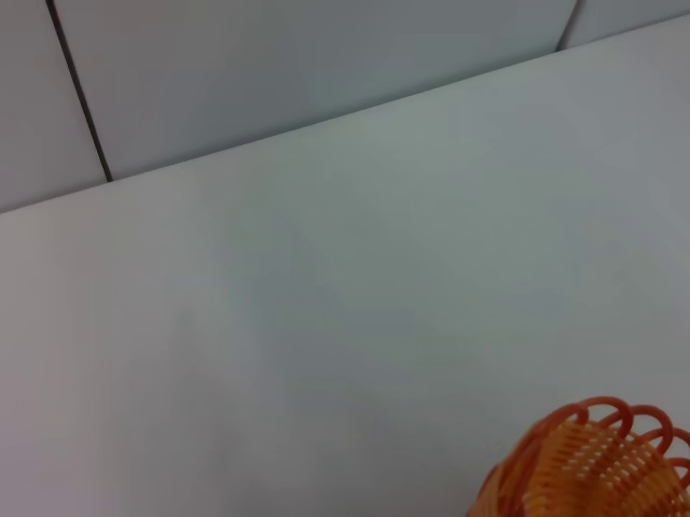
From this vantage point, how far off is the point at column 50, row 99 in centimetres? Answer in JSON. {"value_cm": 40.7}
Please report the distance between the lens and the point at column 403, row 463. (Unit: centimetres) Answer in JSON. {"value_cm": 36.9}
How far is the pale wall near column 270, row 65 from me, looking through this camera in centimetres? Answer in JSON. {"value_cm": 45.1}
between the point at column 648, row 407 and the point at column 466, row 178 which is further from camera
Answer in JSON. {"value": "point at column 466, row 178"}
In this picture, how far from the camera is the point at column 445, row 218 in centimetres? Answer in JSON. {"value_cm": 44.4}
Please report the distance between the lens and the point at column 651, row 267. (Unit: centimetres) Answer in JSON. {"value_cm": 43.8}
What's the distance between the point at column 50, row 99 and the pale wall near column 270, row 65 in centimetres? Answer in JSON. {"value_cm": 14.1}
